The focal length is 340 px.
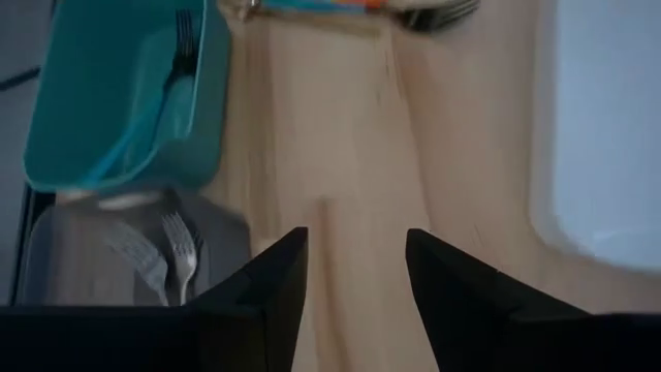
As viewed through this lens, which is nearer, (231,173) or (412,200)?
(412,200)

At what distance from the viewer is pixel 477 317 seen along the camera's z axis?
6.6 centimetres

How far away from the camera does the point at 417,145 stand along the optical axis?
0.25 m

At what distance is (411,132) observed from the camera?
250 mm

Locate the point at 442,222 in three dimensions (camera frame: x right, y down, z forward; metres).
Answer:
(0.075, 0.023, 0.229)

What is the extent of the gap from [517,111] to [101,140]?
353 millimetres

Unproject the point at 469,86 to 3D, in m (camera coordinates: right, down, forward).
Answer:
(0.100, -0.075, 0.243)

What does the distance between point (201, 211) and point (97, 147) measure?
12.3 cm

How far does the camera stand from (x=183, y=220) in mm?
294

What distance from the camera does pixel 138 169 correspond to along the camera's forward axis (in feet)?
0.73

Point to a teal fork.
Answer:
(183, 65)

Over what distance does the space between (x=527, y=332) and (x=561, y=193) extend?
0.20 meters

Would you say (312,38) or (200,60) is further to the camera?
(312,38)

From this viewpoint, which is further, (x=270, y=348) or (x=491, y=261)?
(x=491, y=261)

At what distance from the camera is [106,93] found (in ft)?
1.06

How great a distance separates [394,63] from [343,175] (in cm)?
9.8

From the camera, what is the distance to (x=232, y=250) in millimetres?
271

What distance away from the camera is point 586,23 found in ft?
0.74
